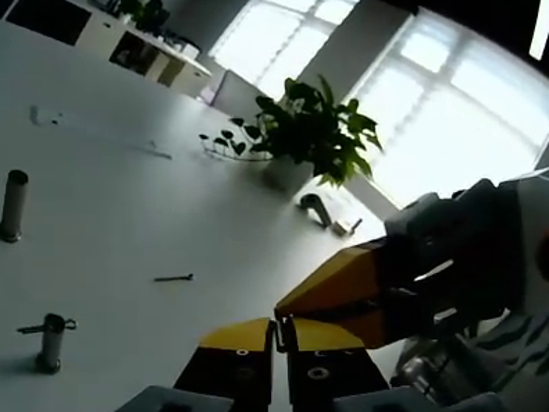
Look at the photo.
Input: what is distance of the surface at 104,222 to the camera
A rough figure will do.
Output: 30 centimeters
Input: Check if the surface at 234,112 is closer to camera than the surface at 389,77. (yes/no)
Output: Yes
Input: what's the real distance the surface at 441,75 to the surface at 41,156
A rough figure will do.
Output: 290 centimeters
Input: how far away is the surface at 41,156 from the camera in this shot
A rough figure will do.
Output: 29 centimeters
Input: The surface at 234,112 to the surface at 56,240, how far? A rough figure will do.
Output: 163 centimeters
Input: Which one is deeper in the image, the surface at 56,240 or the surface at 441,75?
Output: The surface at 441,75
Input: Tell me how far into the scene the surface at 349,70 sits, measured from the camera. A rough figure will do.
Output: 261 centimeters
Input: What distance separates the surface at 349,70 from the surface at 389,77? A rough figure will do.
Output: 41 centimeters
